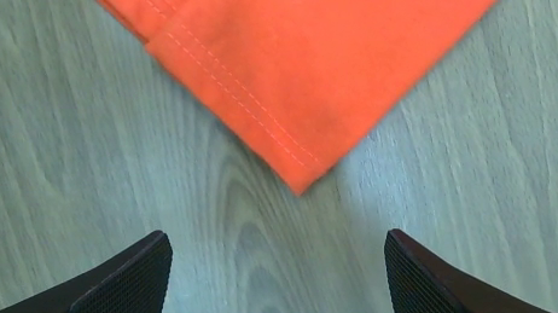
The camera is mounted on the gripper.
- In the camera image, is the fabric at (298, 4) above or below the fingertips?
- above
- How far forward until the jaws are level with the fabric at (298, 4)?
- 10.7 centimetres
